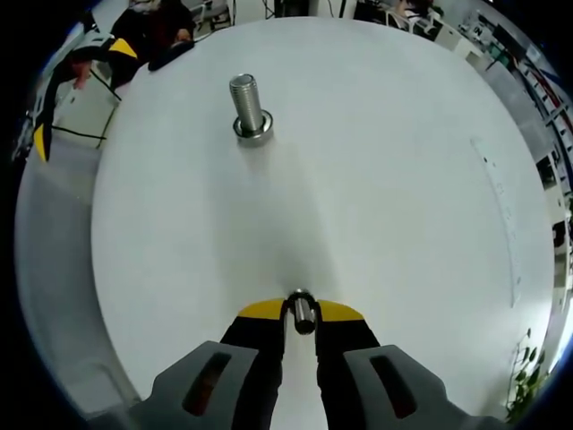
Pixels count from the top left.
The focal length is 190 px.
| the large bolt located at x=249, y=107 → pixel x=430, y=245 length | 191 mm. |
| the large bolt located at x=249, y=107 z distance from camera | 119 mm. |
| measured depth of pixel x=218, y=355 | 53 mm. |
